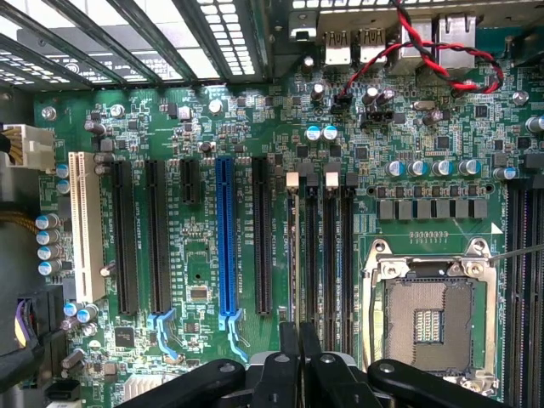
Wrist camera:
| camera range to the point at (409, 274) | 19.2 centimetres |
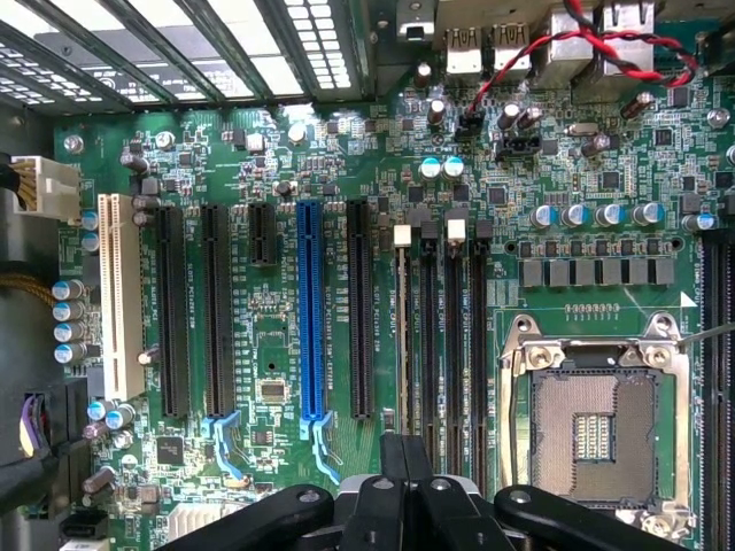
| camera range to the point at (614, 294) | 18.5 centimetres |
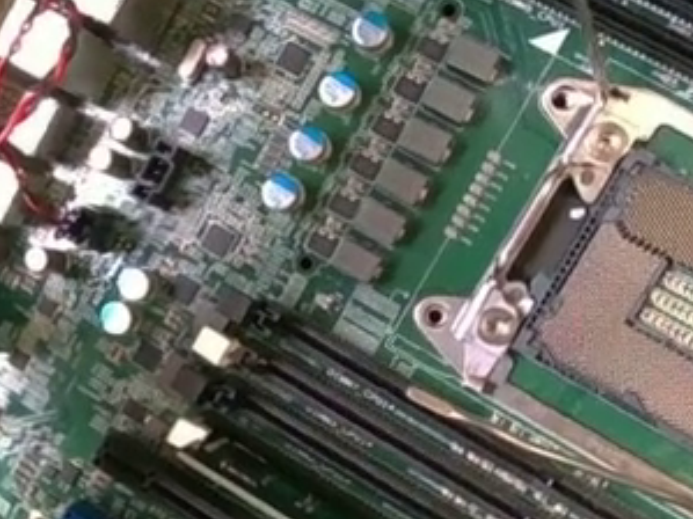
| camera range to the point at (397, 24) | 21.7 centimetres |
